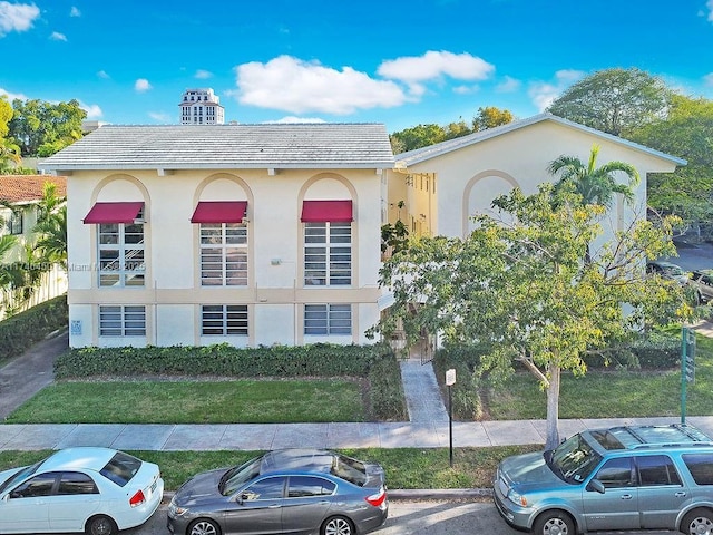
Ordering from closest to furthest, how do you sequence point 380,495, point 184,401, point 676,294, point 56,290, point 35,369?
point 380,495, point 676,294, point 184,401, point 35,369, point 56,290

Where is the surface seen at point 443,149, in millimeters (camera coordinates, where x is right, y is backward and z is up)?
(2849, -20156, 3829)

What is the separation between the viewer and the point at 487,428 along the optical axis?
47.4 ft

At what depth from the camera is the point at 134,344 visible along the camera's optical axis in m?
20.1

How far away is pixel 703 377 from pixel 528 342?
371 inches

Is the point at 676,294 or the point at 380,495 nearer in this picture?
the point at 380,495

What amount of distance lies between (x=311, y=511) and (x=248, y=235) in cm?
1159

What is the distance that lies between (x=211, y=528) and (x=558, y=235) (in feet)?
26.9

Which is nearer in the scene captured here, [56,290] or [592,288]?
[592,288]

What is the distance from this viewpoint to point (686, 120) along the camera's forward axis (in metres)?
34.1

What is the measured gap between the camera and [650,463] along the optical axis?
9930mm

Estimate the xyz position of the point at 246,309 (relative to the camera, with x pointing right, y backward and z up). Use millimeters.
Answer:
(-3570, -20125, -1359)

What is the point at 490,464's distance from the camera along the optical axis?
12625 millimetres

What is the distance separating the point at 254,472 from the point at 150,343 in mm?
11025

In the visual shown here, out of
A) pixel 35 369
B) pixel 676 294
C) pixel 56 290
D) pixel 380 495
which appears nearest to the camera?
pixel 380 495

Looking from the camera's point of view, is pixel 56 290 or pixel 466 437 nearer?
pixel 466 437

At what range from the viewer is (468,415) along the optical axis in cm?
1498

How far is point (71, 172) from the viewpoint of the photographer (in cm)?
1966

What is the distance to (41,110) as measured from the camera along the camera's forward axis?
79000 mm

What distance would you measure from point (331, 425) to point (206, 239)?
8.28 m

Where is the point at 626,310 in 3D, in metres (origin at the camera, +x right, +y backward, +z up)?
(9.12, -20.88, -1.45)

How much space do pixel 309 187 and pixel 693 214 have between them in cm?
2384

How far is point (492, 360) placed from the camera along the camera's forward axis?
1145 centimetres
